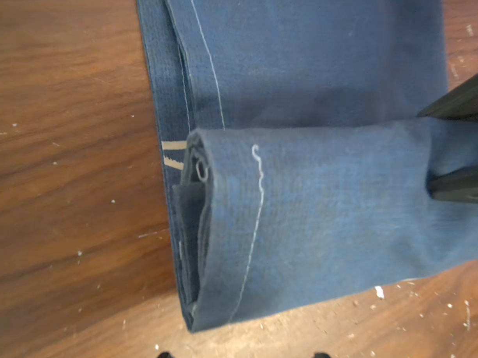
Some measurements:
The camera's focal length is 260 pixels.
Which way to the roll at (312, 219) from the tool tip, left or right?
right

